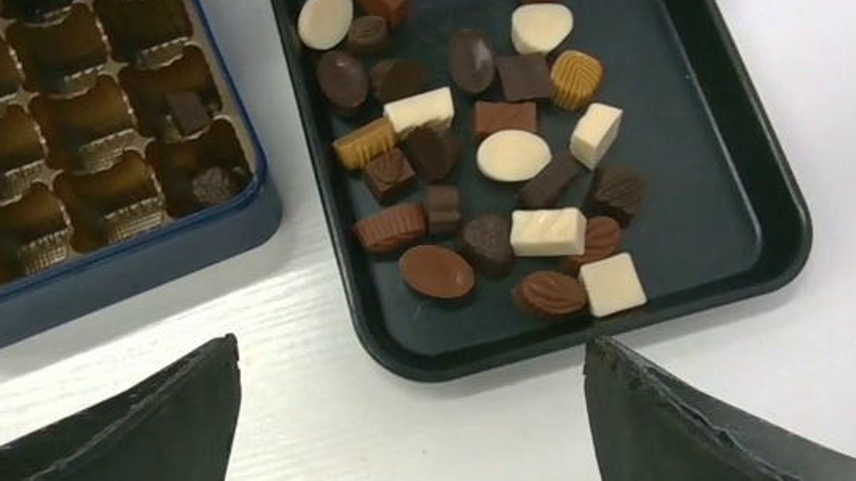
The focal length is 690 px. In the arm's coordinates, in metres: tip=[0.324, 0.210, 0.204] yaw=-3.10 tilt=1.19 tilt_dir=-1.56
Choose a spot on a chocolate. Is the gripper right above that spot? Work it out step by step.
Chocolate: pixel (437, 271)
Going straight down, the gripper lands at: (383, 425)
Offset right in the image ~ 0.025 m
Offset up in the image ~ 0.072 m
Image right, in the arm's axes = (cos(yaw), sin(yaw)) = (cos(-3.10), sin(-3.10)) = (-0.999, -0.042)
Image up, in the arm's axes = (-sin(yaw), cos(yaw)) = (0.042, -0.999)
Move = offset right * image right + offset up * image up = 0.025 * (-0.999, -0.042) + 0.072 * (0.042, -0.999) = (-0.022, -0.073) m
Goal = tip + move = (0.324, 0.210) + (-0.022, -0.073) = (0.302, 0.137) m
Length of the move = sqrt((-0.022)**2 + (-0.073)**2) = 0.076 m
Lined up (within 0.02 m)? 0.076 >= 0.02, so no
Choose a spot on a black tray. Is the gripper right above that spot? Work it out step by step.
Black tray: pixel (718, 231)
Going straight down, the gripper lands at: (383, 425)
Offset right in the image ~ 0.179 m
Offset up in the image ~ 0.104 m
Image right, in the arm's axes = (cos(yaw), sin(yaw)) = (cos(-3.10), sin(-3.10)) = (-0.999, -0.042)
Image up, in the arm's axes = (-sin(yaw), cos(yaw)) = (0.042, -0.999)
Move = offset right * image right + offset up * image up = 0.179 * (-0.999, -0.042) + 0.104 * (0.042, -0.999) = (-0.174, -0.111) m
Goal = tip + move = (0.324, 0.210) + (-0.174, -0.111) = (0.150, 0.099) m
Length of the move = sqrt((-0.174)**2 + (-0.111)**2) = 0.206 m
Lined up (within 0.02 m)? 0.206 >= 0.02, so no
